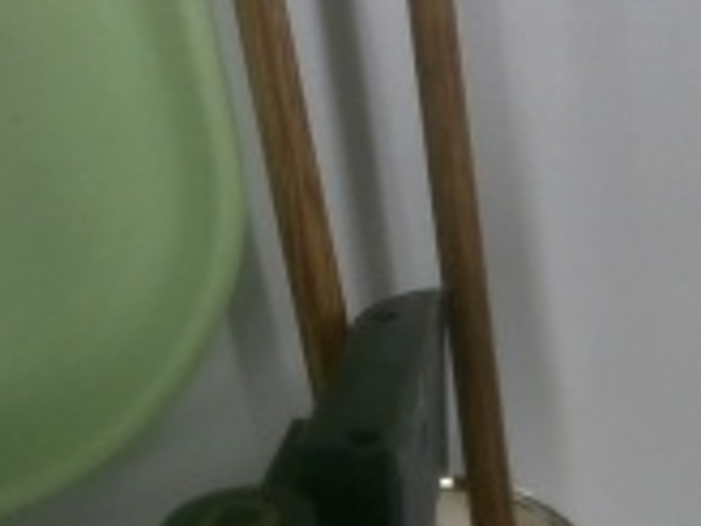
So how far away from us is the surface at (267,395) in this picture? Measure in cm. about 12.0 centimeters
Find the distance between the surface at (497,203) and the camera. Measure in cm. about 12.5 centimeters
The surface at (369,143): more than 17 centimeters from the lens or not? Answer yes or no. no
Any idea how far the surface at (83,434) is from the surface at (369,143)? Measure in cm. about 4.8 centimeters
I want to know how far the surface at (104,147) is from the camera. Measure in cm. about 10.6 centimeters
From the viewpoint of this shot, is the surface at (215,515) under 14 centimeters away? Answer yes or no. yes
